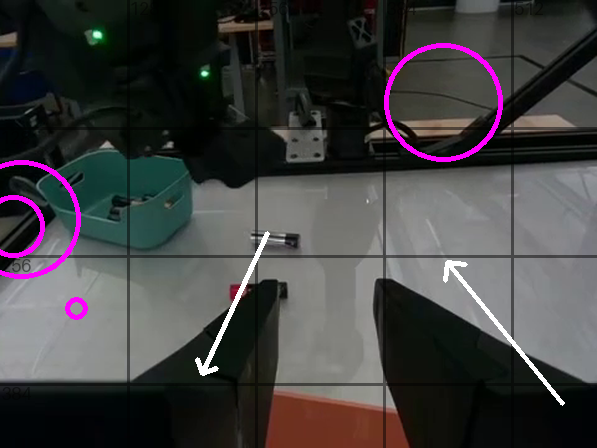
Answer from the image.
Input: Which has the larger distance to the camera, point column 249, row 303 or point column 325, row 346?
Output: Point column 325, row 346.
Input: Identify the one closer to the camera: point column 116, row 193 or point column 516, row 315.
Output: Point column 516, row 315.
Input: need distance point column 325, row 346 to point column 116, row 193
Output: 34.1 centimetres.
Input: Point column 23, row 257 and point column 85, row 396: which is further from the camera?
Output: Point column 23, row 257.
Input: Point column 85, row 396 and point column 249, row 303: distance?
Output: 5.5 centimetres.
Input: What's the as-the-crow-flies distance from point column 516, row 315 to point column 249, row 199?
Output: 30.0 centimetres.
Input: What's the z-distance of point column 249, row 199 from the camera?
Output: 48.1 centimetres.
